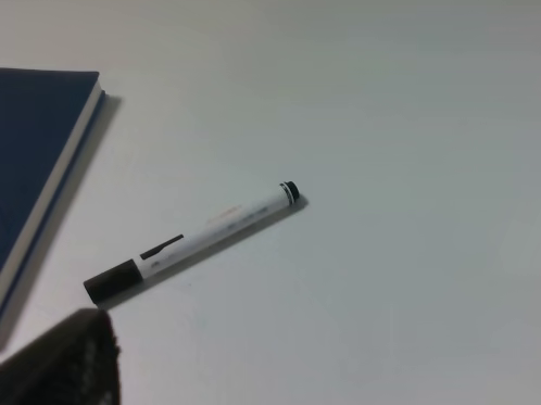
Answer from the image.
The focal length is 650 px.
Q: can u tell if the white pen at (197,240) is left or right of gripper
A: left
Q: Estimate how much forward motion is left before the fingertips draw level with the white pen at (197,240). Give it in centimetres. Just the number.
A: 26.9
